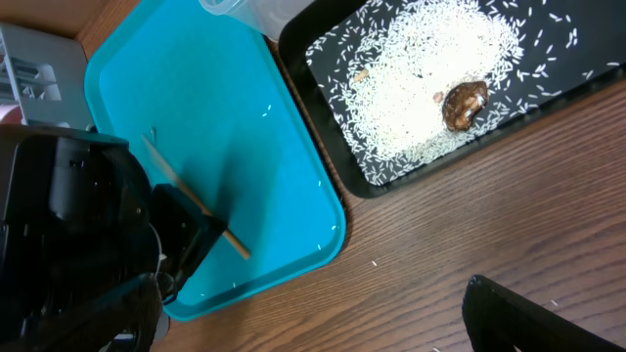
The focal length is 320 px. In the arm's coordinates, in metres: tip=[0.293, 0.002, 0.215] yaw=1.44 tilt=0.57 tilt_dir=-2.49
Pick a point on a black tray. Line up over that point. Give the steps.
Black tray: pixel (311, 22)
Spot straight below the gripper: (409, 205)
Gap right in the image ≈ -0.093 m
Gap up in the image ≈ 0.176 m
Image right, in the arm's axes = (cos(yaw), sin(yaw)) = (cos(1.44), sin(1.44)) = (0.130, 0.991)
Image up, in the arm's axes = (-sin(yaw), cos(yaw)) = (-0.991, 0.130)
Move = gap right × image right + gap up × image up = -0.093 × (0.130, 0.991) + 0.176 × (-0.991, 0.130) = (-0.187, -0.069) m
Goal = tip + move = (0.293, 0.002) + (-0.187, -0.069) = (0.106, -0.067) m
Distance to move = √((-0.187)² + (-0.069)²) = 0.199 m
Already lined up (within 0.02 m)? 0.199 ≥ 0.02, so no
